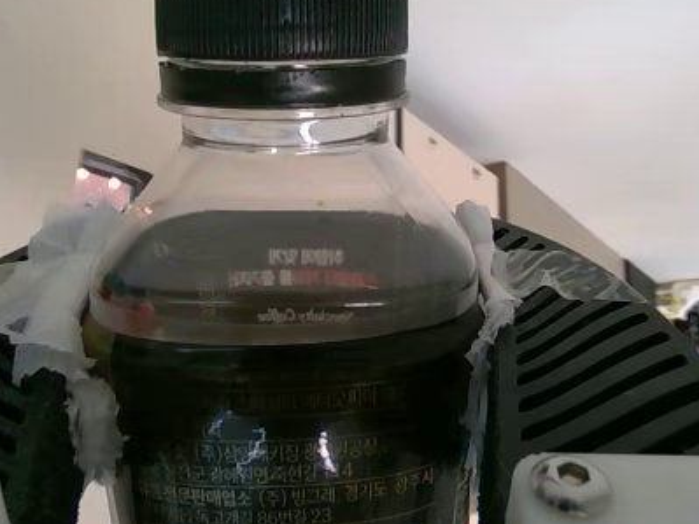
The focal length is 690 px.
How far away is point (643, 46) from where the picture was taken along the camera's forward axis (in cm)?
72.8

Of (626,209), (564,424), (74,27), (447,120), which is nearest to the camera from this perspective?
(564,424)

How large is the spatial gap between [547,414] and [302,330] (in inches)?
1.25

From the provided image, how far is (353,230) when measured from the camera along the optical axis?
0.096m

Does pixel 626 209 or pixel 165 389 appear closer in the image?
pixel 165 389

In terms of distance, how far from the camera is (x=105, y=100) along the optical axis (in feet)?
1.570

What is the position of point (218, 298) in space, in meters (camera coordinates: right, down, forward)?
(-0.017, 0.005, 0.090)

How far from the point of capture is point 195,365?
87 mm

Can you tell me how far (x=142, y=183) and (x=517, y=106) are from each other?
55.0 cm

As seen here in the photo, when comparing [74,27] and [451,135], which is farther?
[451,135]

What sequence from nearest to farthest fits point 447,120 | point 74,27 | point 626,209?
1. point 74,27
2. point 447,120
3. point 626,209

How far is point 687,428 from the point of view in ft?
0.260

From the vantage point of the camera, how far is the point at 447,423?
9.7 centimetres

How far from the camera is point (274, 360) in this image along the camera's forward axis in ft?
0.286

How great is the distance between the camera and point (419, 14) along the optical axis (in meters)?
0.699

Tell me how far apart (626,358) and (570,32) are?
2.283ft

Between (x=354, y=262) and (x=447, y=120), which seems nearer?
(x=354, y=262)

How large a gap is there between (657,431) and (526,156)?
3.309 ft

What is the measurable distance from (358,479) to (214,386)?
0.076 feet

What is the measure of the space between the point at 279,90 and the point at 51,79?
409 millimetres

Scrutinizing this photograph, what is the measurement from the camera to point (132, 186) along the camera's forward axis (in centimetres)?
49.4

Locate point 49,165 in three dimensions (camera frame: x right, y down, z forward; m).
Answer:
(-0.196, -0.063, 0.439)

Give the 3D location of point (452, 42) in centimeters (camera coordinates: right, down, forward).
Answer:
(11.3, -23.9, 73.7)
